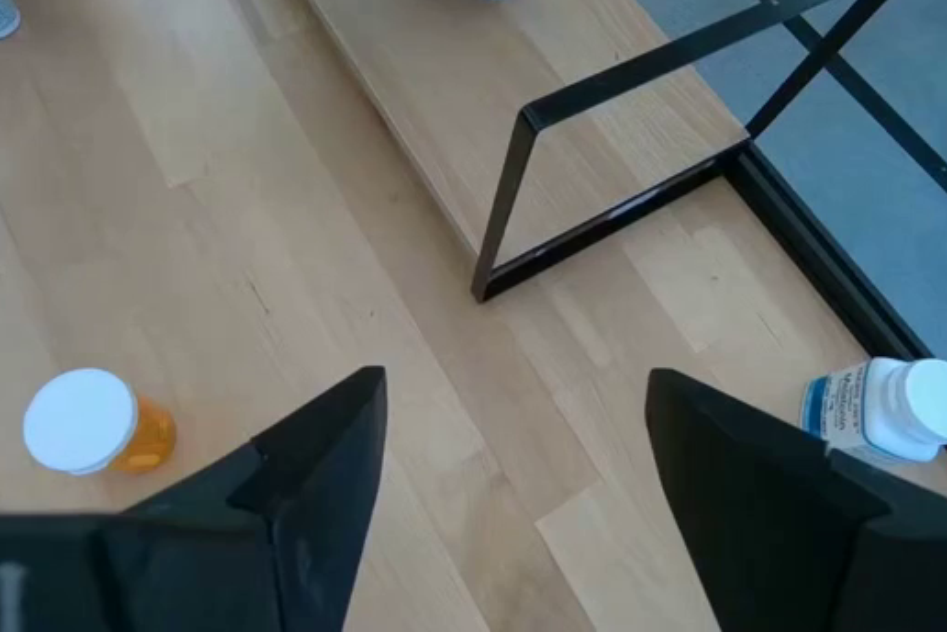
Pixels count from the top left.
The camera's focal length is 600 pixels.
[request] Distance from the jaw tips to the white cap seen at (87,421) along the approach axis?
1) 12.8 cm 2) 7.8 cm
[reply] 1
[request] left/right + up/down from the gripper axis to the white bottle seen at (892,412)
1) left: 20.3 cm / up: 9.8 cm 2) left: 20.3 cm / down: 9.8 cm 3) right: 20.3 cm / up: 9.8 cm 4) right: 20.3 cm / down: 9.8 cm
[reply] 4
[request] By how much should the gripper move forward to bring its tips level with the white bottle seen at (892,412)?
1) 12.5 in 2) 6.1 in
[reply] 2
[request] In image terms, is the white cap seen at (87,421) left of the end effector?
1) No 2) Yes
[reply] 2
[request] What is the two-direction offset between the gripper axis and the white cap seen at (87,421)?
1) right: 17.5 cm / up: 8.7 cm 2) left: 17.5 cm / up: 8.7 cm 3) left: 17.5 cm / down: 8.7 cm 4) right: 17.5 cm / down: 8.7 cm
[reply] 3
